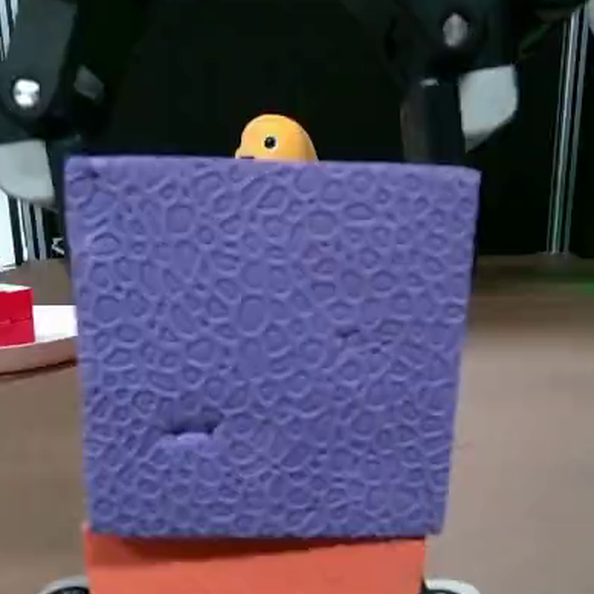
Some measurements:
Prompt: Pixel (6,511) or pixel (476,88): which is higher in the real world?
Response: pixel (476,88)

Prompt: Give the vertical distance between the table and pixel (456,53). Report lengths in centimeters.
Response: 15.2

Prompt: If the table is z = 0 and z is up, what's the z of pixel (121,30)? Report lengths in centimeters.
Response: 16.4

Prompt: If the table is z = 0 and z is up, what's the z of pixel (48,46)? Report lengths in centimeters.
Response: 15.5

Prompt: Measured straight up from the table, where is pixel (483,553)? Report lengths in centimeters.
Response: 0.0

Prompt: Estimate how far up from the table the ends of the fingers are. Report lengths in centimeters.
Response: 3.0

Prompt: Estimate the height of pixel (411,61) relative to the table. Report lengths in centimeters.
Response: 15.2

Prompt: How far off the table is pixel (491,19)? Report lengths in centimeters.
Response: 16.0

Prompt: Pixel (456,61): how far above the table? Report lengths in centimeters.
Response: 15.0

